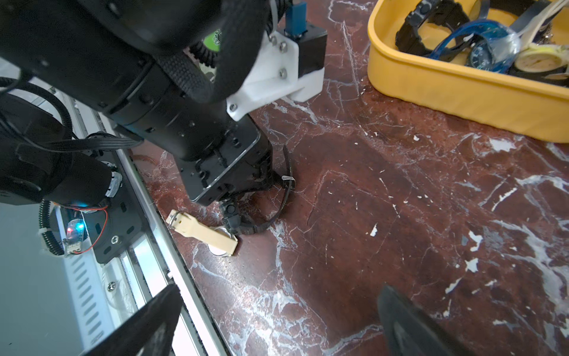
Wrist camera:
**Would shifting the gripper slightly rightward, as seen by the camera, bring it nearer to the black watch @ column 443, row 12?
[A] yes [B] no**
[A] yes

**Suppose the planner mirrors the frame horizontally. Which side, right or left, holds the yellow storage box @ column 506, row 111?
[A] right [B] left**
[B] left

